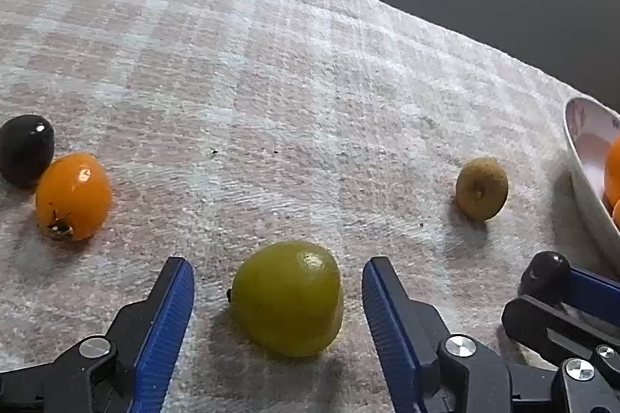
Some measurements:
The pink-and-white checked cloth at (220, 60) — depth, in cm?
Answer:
19.7 centimeters.
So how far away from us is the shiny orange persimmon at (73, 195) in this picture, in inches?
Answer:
4.4 inches.
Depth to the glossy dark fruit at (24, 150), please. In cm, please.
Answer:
11.8 centimeters.
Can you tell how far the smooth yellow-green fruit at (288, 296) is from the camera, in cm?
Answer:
10.6 centimeters.
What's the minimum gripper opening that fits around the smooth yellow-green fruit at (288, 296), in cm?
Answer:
3.2 centimeters.
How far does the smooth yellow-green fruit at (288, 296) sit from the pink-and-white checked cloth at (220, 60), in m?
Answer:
0.127 meters.
